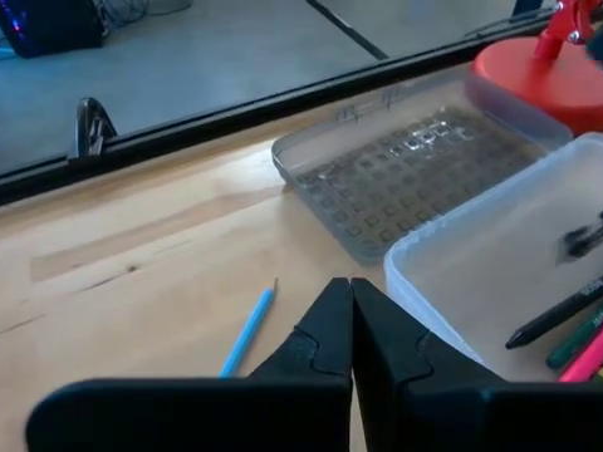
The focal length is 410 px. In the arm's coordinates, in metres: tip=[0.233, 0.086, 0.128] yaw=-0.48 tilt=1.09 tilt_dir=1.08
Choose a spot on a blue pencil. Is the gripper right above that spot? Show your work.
Blue pencil: pixel (246, 339)
Going straight down, the gripper lands at: (329, 441)
Error right in the image ≈ -0.048 m
Error up in the image ≈ 0.056 m
Image right, in the arm's axes = (cos(yaw), sin(yaw)) = (cos(-0.48), sin(-0.48)) = (0.887, -0.462)
Image up, in the arm's axes = (-sin(yaw), cos(yaw)) = (0.462, 0.887)
Move = error right * image right + error up * image up = -0.048 * (0.887, -0.462) + 0.056 * (0.462, 0.887) = (-0.017, 0.072) m
New position = tip + move = (0.233, 0.086) + (-0.017, 0.072) = (0.216, 0.158) m
Length of the move = sqrt((-0.017)^2 + 0.072^2) = 0.074 m
Lined up (within 0.02 m)? 0.074 >= 0.02, so no
